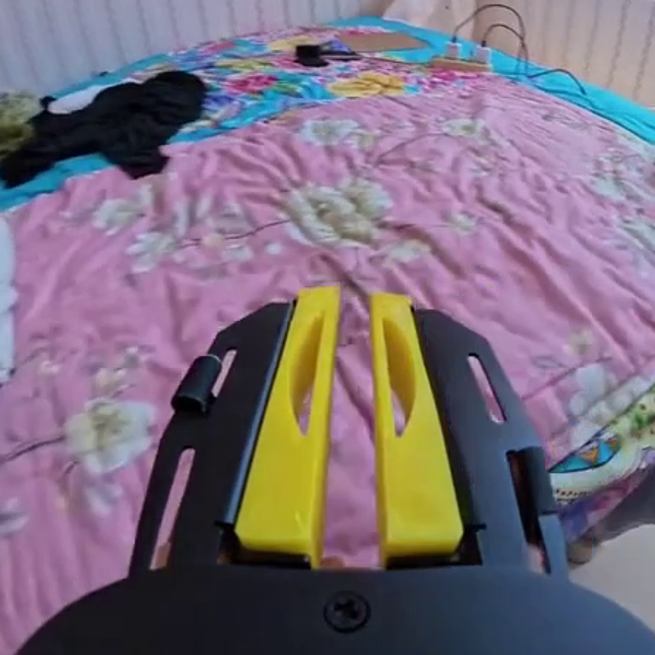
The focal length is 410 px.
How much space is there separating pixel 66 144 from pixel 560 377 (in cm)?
105.8

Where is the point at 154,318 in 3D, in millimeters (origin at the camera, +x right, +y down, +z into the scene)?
(-198, -8, 454)

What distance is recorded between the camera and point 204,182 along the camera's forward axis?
0.636m

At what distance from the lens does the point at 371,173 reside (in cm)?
63.0

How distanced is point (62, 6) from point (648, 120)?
6.816ft

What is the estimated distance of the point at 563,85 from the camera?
35.67 inches

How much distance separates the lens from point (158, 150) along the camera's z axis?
73.2cm

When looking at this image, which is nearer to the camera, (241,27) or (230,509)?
(230,509)

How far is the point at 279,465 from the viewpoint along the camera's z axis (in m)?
0.076

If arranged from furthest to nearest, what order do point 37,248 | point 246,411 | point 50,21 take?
point 50,21, point 37,248, point 246,411

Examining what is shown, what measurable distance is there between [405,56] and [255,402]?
4.593 feet

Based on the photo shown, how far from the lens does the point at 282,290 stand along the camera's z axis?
46.9 cm

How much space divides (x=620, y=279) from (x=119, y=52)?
1.919 metres

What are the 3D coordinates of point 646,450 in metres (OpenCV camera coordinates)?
(0.321, 0.134, 0.335)

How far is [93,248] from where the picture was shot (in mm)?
550

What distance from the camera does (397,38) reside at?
4.263 ft

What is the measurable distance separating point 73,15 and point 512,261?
73.51 inches

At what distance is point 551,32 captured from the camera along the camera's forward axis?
1369mm

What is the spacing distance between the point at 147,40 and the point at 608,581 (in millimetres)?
2427

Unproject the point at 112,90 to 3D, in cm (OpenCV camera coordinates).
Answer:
(-68.2, -71.0, 105.1)

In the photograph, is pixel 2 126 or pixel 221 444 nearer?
pixel 221 444

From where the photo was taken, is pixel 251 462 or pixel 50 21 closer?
pixel 251 462

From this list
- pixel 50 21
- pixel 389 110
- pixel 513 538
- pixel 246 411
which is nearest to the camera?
pixel 513 538
